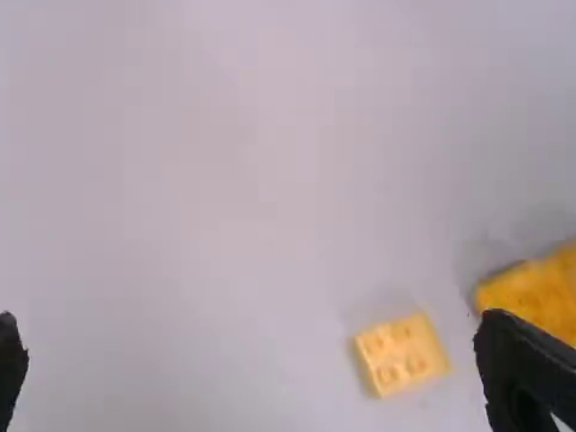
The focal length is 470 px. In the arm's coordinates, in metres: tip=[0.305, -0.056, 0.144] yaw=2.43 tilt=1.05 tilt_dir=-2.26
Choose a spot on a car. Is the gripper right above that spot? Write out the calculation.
Car: at (545, 305)
Spot straight below the gripper: (264, 424)
Error right in the image ~ 0.154 m
Error up in the image ~ 0.053 m
Image right, in the arm's axes = (cos(yaw), sin(yaw)) = (cos(2.43), sin(2.43)) = (-0.757, 0.653)
Image up, in the arm's axes = (-sin(yaw), cos(yaw)) = (-0.653, -0.757)
Move = error right * image right + error up * image up = 0.154 * (-0.757, 0.653) + 0.053 * (-0.653, -0.757) = (-0.151, 0.060) m
New position = tip + move = (0.305, -0.056) + (-0.151, 0.060) = (0.154, 0.004) m
Length of the move = sqrt((-0.151)**2 + 0.060**2) = 0.162 m
Lined up (within 0.02 m)? 0.162 >= 0.02, so no
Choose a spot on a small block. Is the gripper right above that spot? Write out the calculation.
Small block: at (403, 354)
Spot straight below the gripper: (264, 424)
Error right in the image ~ 0.073 m
Error up in the image ~ 0.030 m
Image right, in the arm's axes = (cos(yaw), sin(yaw)) = (cos(2.43), sin(2.43)) = (-0.757, 0.653)
Image up, in the arm's axes = (-sin(yaw), cos(yaw)) = (-0.653, -0.757)
Move = error right * image right + error up * image up = 0.073 * (-0.757, 0.653) + 0.030 * (-0.653, -0.757) = (-0.075, 0.025) m
New position = tip + move = (0.305, -0.056) + (-0.075, 0.025) = (0.230, -0.031) m
Length of the move = sqrt((-0.075)**2 + 0.025**2) = 0.079 m
Lined up (within 0.02 m)? 0.079 >= 0.02, so no
